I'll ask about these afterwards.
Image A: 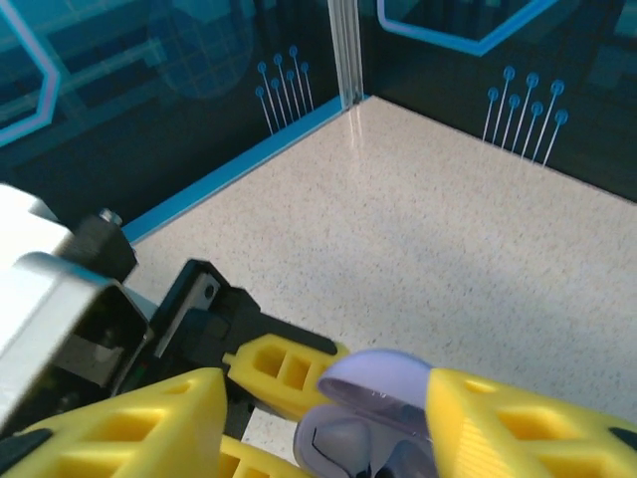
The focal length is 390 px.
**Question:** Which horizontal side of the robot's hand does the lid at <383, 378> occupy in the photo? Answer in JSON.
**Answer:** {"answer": "right"}

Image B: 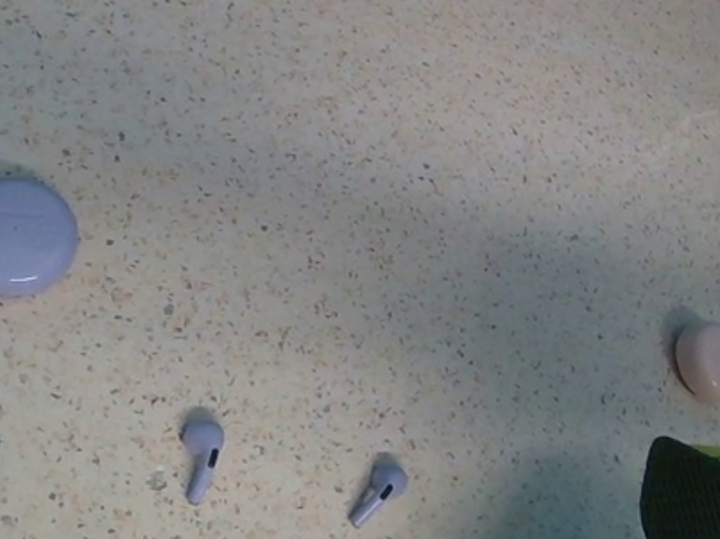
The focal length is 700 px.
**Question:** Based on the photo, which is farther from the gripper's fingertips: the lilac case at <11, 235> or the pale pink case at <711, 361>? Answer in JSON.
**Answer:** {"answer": "pale pink case"}

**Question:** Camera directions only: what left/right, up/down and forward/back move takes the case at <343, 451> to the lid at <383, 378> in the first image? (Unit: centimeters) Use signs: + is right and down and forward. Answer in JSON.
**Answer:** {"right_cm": 1.1, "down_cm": -2.2, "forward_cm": -0.2}

